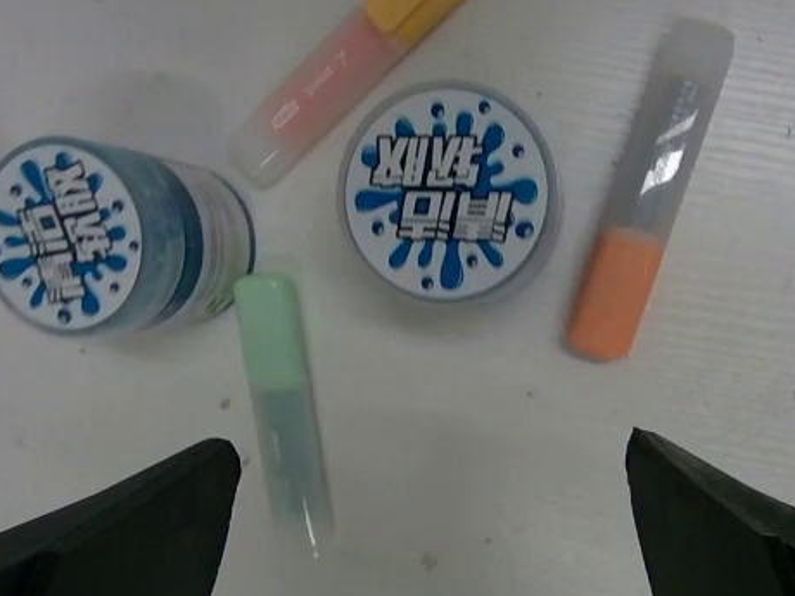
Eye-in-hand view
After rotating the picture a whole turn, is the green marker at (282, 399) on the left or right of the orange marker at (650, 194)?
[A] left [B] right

A

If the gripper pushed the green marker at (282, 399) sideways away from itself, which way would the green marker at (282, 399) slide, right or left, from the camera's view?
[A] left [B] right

A

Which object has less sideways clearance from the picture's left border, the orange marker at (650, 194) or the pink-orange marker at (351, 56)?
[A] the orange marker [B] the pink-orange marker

B

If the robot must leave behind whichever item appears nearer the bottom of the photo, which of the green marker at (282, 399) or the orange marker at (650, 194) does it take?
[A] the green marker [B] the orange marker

B

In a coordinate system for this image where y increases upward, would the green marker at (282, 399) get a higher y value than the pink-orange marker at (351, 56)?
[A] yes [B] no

B

